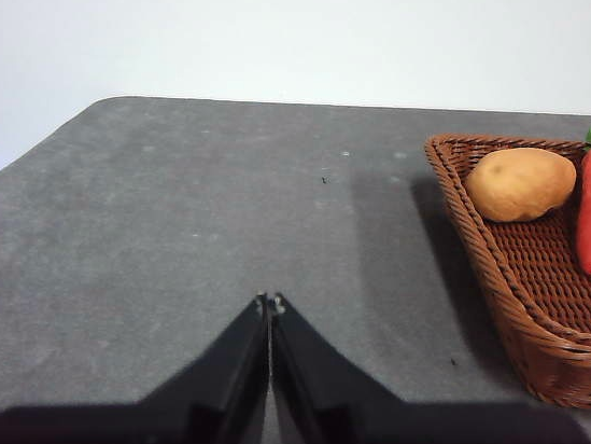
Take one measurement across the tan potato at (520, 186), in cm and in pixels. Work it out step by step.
Actual size ≈ 6.0 cm
Edges: (518, 148), (522, 220)
Size in pixels = √((522 − 518)² + (220 − 148)²) = 72 px
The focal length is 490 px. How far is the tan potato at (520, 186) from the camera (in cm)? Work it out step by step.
Depth = focal length × actual size ÷ size in pixels = 490 × 6.0 ÷ 72 = 40.8 cm
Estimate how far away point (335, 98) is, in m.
0.735
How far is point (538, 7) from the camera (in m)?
0.664
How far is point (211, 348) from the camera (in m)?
0.099
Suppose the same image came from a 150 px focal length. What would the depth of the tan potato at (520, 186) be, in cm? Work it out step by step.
Depth = focal length × actual size ÷ size in pixels = 150 × 6.0 ÷ 72 = 12.5 cm
